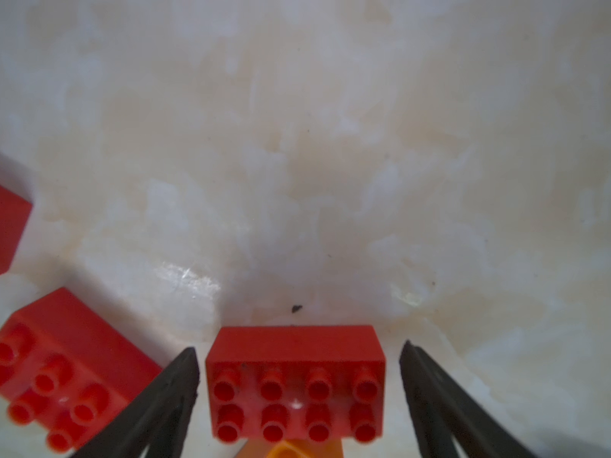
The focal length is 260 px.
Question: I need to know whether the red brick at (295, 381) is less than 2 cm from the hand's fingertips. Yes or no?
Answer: Yes

